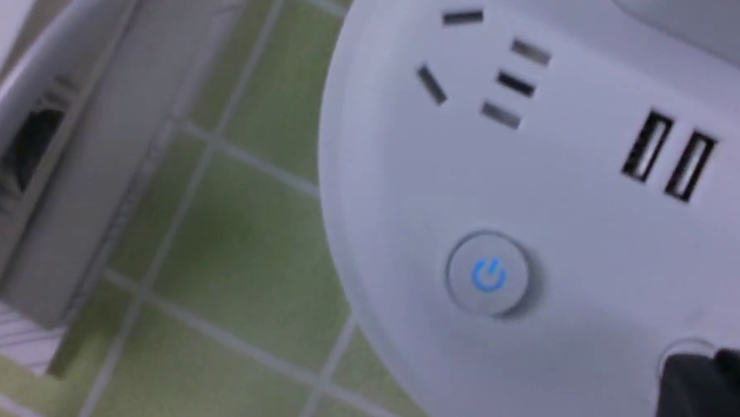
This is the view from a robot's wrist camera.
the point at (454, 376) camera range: 14.5 cm
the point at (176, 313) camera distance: 18.3 cm
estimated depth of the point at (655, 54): 13.6 cm
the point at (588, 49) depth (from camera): 13.8 cm
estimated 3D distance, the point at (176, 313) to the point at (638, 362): 10.7 cm
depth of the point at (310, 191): 17.8 cm
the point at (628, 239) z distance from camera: 13.7 cm
